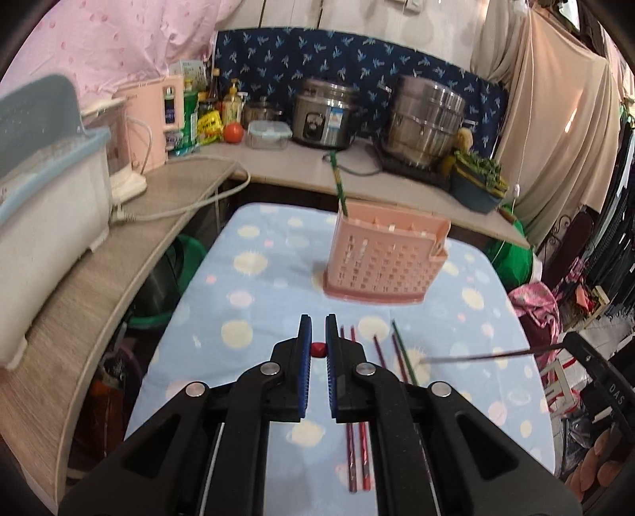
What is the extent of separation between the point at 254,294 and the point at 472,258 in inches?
21.45

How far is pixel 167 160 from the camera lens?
0.54 m

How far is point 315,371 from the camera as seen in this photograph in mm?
294

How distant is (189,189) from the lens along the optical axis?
45.1 centimetres

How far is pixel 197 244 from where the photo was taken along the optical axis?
0.66 m

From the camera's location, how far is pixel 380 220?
366 mm

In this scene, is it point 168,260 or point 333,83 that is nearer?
point 168,260

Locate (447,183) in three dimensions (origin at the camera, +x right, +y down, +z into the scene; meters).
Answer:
(0.479, -0.272, 0.782)

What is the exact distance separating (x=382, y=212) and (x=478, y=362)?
0.990 feet

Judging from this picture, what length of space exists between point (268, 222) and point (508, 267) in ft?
3.23

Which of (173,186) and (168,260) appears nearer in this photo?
(173,186)

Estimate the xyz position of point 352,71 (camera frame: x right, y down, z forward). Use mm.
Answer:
(149, -814, 835)

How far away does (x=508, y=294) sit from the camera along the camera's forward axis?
814mm

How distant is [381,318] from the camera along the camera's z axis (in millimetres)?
372

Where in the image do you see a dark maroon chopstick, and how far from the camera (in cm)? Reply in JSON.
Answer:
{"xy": [476, 356], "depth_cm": 32.7}

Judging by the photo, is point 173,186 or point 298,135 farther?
point 298,135

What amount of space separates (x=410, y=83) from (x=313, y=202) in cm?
53.1

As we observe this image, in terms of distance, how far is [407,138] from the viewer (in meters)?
0.71
